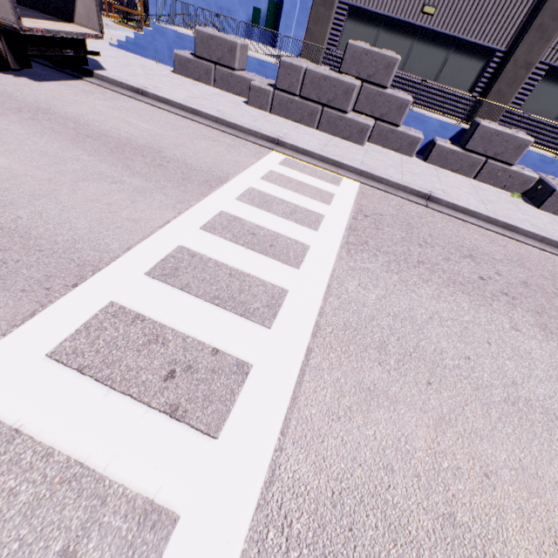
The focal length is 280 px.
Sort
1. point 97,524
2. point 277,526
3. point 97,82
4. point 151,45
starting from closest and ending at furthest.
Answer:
point 97,524 < point 277,526 < point 97,82 < point 151,45

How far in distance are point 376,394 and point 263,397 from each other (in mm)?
1352

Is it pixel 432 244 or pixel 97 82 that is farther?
pixel 97 82

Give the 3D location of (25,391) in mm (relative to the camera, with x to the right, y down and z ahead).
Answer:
(-2245, 993, 2473)

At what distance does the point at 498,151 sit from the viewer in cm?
1033

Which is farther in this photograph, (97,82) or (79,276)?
(97,82)

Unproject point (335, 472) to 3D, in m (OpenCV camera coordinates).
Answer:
(0.52, 1.79, 2.58)

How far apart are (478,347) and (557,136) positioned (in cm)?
1316

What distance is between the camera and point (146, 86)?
31.8ft

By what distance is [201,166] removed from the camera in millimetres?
6680

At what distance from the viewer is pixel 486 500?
8.91 feet

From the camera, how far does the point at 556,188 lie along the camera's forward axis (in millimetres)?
9648

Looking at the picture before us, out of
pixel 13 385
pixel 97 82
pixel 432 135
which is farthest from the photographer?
pixel 432 135

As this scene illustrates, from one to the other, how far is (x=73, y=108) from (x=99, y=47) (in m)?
8.41

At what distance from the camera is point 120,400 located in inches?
102

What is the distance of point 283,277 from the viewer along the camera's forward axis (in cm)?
442

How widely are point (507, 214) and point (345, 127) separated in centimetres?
623

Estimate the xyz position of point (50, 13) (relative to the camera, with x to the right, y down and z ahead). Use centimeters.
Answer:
(-756, -876, 921)

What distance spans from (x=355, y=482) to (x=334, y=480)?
8.0 inches

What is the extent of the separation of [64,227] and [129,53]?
46.5 ft

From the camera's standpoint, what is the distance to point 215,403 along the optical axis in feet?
9.12

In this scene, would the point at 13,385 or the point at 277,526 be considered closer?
the point at 277,526

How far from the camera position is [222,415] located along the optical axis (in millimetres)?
2711
